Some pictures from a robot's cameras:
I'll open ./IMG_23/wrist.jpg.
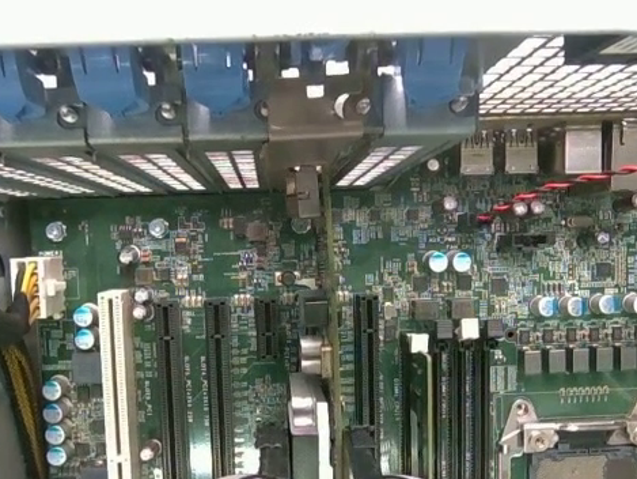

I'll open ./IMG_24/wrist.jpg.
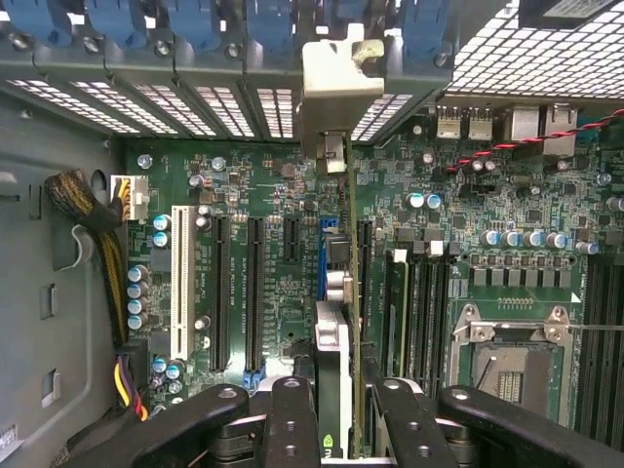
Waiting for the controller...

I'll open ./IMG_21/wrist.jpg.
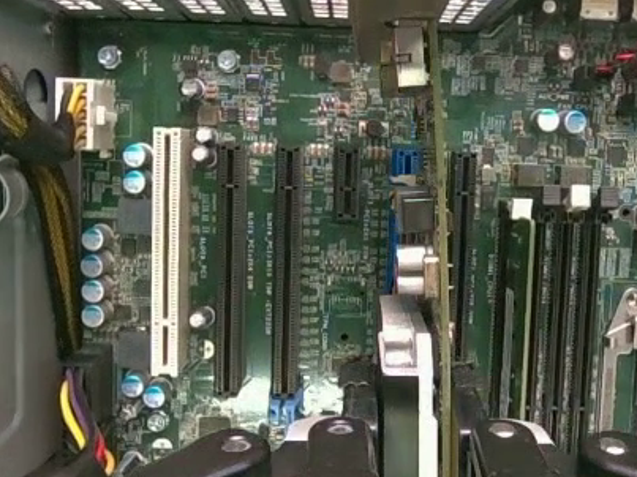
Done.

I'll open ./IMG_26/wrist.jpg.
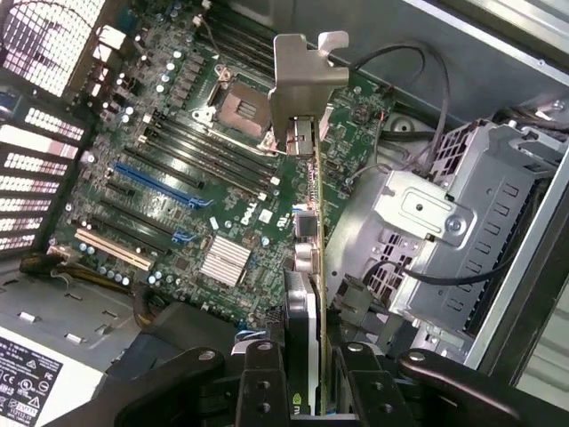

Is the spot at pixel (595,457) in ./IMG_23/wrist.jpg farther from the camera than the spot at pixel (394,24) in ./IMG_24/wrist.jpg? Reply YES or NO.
YES
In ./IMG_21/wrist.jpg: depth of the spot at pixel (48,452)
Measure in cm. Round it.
23 centimetres
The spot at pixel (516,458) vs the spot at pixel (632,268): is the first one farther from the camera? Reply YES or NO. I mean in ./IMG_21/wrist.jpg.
NO
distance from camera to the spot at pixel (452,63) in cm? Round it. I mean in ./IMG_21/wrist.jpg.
22 centimetres
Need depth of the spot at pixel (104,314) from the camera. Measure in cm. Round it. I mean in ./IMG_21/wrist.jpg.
23 centimetres
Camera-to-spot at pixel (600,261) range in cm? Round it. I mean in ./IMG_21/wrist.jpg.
22 centimetres
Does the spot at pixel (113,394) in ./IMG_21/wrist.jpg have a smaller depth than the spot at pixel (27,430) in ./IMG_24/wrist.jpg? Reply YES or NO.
NO
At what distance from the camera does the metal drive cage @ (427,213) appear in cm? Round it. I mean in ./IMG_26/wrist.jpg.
31 centimetres
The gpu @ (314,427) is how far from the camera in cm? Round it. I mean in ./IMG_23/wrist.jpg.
15 centimetres
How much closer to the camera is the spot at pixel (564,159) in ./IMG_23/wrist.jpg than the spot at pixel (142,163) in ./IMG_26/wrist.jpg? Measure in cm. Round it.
17 centimetres
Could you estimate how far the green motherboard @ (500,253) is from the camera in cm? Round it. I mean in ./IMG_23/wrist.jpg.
23 centimetres
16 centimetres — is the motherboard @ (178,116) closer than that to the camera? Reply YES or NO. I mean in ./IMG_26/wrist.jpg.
NO
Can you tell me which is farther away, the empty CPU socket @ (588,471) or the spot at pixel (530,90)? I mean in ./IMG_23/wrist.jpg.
the empty CPU socket @ (588,471)
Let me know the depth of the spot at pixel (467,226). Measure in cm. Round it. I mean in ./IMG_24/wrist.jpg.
23 centimetres
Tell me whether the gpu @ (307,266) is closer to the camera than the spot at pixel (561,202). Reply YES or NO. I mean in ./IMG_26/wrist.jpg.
YES
